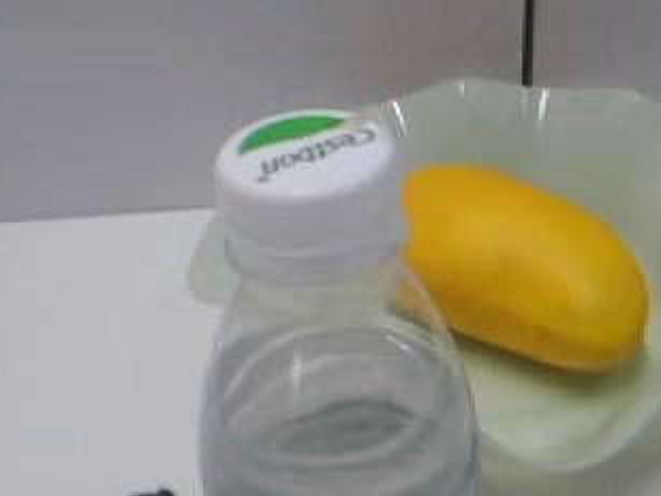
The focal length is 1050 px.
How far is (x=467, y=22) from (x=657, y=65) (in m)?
0.09

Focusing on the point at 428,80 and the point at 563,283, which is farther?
the point at 428,80

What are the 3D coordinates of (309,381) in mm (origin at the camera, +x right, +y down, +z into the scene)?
(-4, 24, 193)

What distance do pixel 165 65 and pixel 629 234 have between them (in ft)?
0.67

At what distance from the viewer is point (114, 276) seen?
17.94 inches

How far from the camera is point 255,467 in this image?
0.655 feet

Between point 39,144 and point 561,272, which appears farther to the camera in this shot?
point 39,144

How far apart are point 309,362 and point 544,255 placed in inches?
7.09

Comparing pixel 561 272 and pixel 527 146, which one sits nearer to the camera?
pixel 561 272

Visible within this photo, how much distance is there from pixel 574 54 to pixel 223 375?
0.29 meters

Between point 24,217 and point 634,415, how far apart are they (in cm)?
30.8

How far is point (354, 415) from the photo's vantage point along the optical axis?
0.20 meters

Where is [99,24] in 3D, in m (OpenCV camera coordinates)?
(-0.091, -0.089, 0.435)

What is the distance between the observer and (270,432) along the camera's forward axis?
0.644ft

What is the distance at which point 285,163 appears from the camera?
0.18 meters

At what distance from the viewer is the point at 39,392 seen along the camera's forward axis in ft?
1.31

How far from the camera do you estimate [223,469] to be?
0.672 feet

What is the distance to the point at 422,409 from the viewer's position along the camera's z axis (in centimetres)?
20.0

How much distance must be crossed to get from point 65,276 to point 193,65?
0.10 metres

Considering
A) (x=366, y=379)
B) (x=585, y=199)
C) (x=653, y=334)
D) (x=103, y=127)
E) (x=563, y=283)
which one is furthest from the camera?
(x=103, y=127)

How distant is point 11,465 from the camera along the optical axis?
37.0cm

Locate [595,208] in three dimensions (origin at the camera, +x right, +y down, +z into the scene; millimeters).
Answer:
(109, -16, 424)

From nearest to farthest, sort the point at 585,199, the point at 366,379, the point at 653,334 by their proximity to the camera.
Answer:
the point at 366,379 → the point at 653,334 → the point at 585,199
